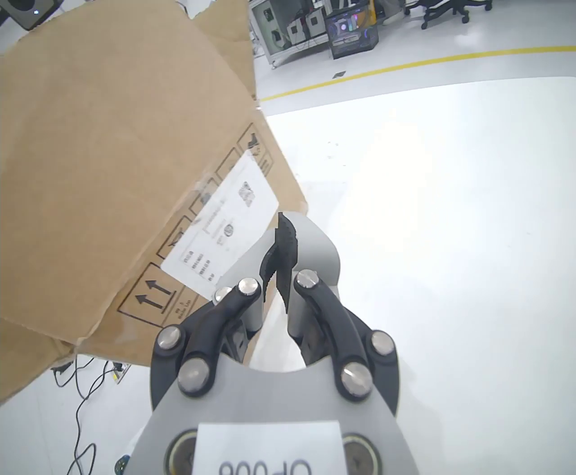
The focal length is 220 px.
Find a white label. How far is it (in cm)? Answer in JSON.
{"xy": [236, 215], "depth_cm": 19.3}
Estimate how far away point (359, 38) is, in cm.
215.9
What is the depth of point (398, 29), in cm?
221.6
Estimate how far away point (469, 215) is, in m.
0.215
